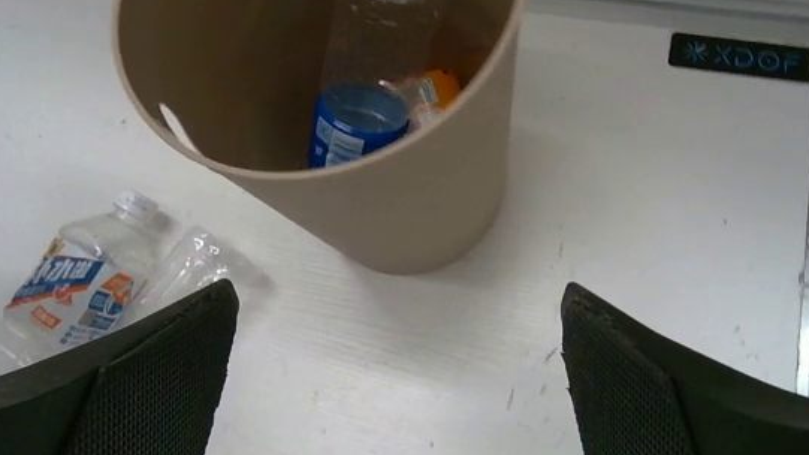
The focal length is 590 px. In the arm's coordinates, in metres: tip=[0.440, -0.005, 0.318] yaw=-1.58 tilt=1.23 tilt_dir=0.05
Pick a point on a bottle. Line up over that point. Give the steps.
Bottle: pixel (389, 3)
Going straight down, the gripper lands at: (476, 389)
Gap right in the image: about -0.034 m
Gap up in the image: about 0.203 m
Image right, in the arm's axes = (cos(yaw), sin(yaw)) = (cos(-1.58), sin(-1.58)) = (-0.009, -1.000)
Image up, in the arm's axes = (-sin(yaw), cos(yaw)) = (1.000, -0.009)
Move = gap right * image right + gap up * image up = -0.034 * (-0.009, -1.000) + 0.203 * (1.000, -0.009) = (0.203, 0.032) m
Target = tip + move = (0.440, -0.005) + (0.203, 0.032) = (0.643, 0.027) m
Distance to move = sqrt(0.203^2 + 0.032^2) = 0.206 m
Lined up to begin with (within 0.02 m)? 0.206 >= 0.02, so no
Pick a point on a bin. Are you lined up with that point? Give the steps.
Bin: pixel (223, 3)
Going straight down, the gripper lands at: (476, 389)
Gap right in the image: about -0.127 m
Gap up in the image: about 0.197 m
Image right, in the arm's axes = (cos(yaw), sin(yaw)) = (cos(-1.58), sin(-1.58)) = (-0.009, -1.000)
Image up, in the arm's axes = (-sin(yaw), cos(yaw)) = (1.000, -0.009)
Move = gap right * image right + gap up * image up = -0.127 * (-0.009, -1.000) + 0.197 * (1.000, -0.009) = (0.198, 0.125) m
Target = tip + move = (0.440, -0.005) + (0.198, 0.125) = (0.638, 0.120) m
Distance to move = sqrt(0.198^2 + 0.125^2) = 0.234 m
Lined up (within 0.02 m)? 0.234 >= 0.02, so no
